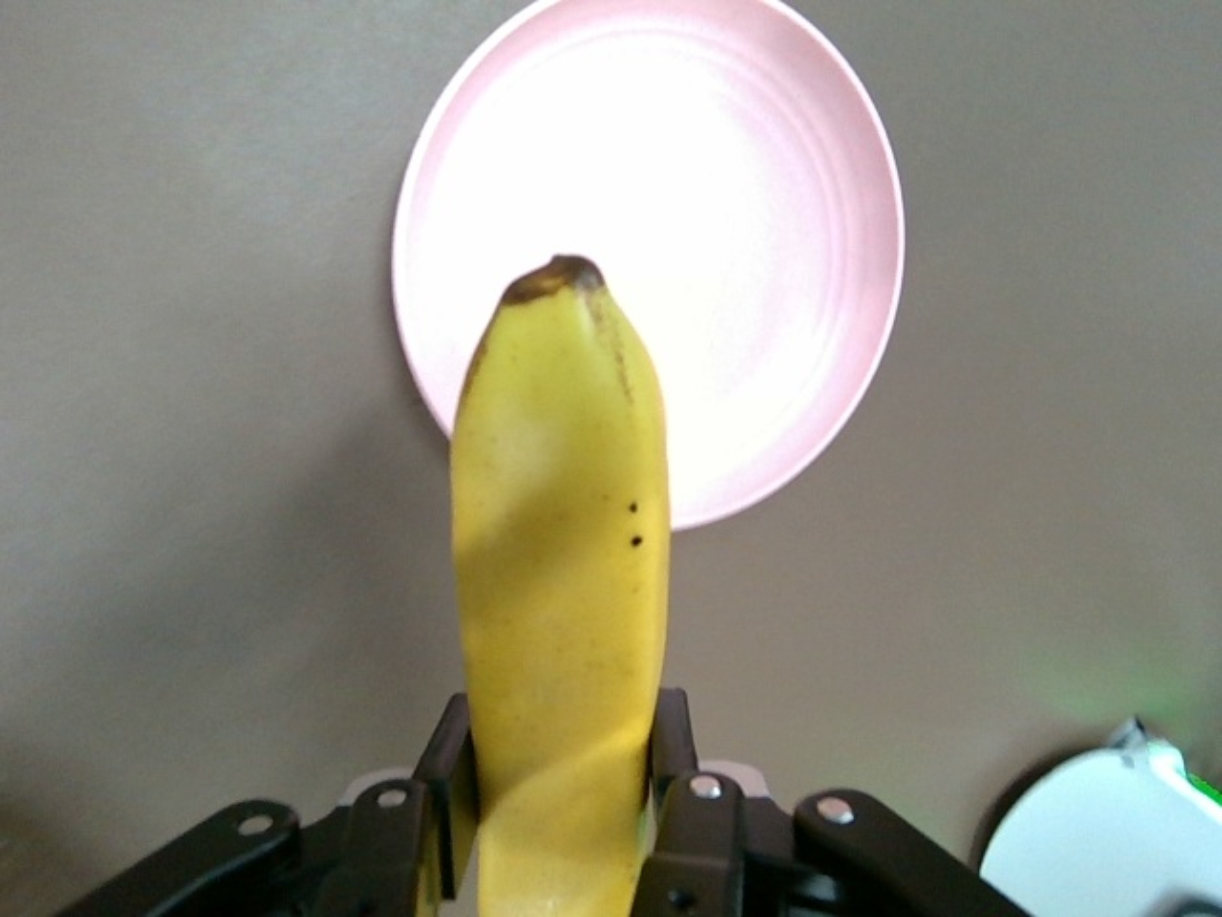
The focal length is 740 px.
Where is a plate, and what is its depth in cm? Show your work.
Position in the image: (694, 144)
Endpoints: (419, 139), (888, 330)
Size in the image = sqrt((888 - 419)^2 + (330 - 139)^2) = 506 px
Real size: about 19.3 cm
Depth = focal length * real size / size in the image = 740 * 19.3 / 506 = 28.2 cm
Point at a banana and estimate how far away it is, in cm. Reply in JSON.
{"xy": [558, 447], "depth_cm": 10.5}
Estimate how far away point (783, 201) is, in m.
0.289
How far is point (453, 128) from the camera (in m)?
0.240
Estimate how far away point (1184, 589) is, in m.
0.454
